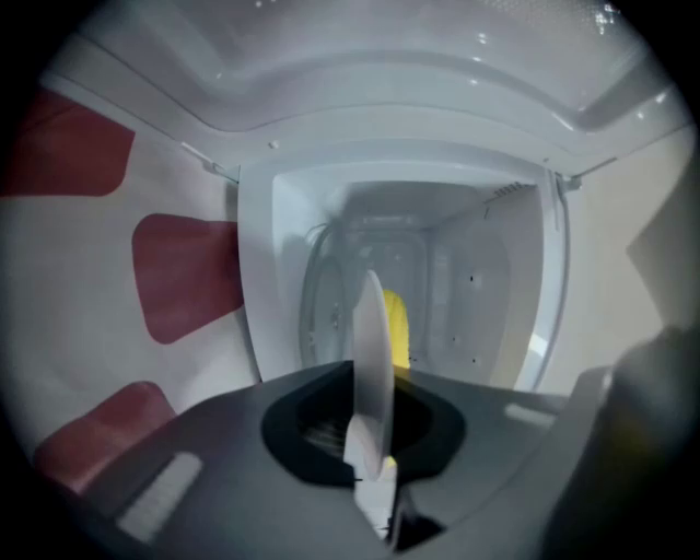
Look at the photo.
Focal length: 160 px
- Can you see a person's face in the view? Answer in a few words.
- No, no face is visible.
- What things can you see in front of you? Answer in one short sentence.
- I see a white box-like compartment, a thin pale upright piece, a yellow object, dark red patches on a pale surface, and a grey and black part at the bottom.
- Find the distance between the spot at (208, 232) and the spot at (372, 360).
- ~5.1 in
- What's the camera's distance to the spot at (339, 165)?
- It's about 3.5 in away.
- please estimate depth for the spot at (372, 360)
- It's roughly 3.4 in from the lens.
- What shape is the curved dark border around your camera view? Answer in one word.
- Round
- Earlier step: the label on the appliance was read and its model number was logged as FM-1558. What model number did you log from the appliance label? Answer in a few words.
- Model number FM-1558
